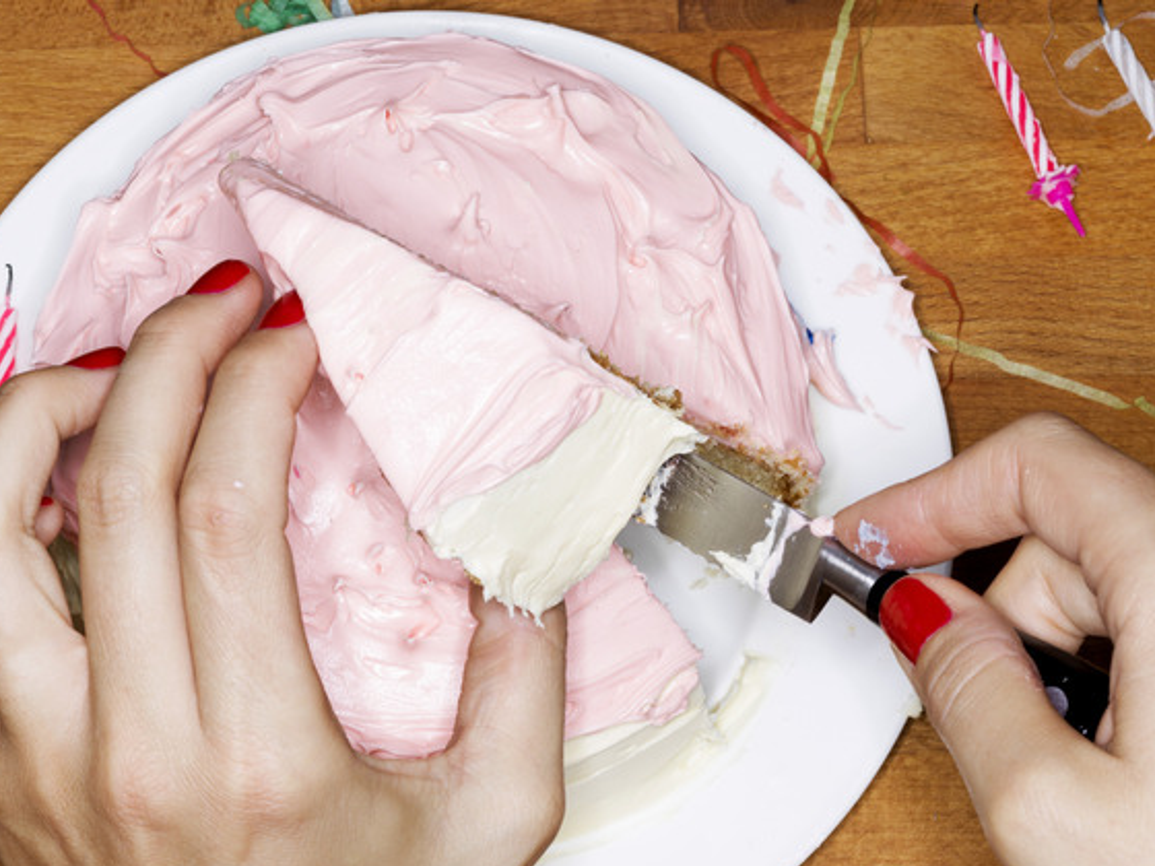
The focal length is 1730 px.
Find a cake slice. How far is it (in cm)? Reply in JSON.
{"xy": [467, 401], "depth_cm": 35.0}
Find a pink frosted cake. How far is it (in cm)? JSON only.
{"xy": [498, 231], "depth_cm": 37.8}
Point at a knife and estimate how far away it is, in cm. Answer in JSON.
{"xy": [815, 565], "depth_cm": 36.7}
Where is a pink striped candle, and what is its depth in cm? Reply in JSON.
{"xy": [5, 337], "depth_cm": 40.9}
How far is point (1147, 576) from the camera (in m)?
0.316
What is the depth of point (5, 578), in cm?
33.3
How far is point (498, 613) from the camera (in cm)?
35.5
